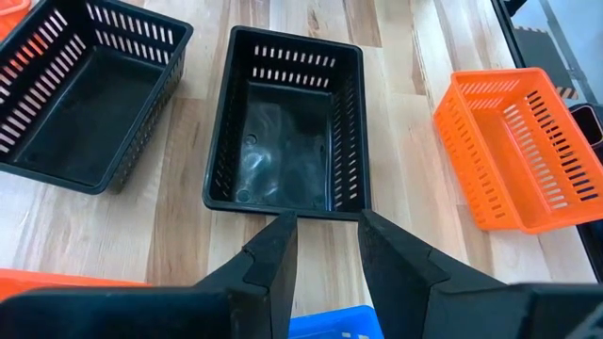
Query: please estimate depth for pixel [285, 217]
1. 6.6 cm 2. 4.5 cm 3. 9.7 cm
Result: 3
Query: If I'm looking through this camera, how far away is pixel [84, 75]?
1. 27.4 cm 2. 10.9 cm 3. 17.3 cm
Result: 1
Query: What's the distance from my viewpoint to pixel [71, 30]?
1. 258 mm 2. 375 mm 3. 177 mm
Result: 1
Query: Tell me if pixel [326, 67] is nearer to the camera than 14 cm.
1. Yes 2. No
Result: 2
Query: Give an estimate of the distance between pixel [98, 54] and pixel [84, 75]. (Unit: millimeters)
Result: 26 mm
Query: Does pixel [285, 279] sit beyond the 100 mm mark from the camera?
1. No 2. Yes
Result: 1
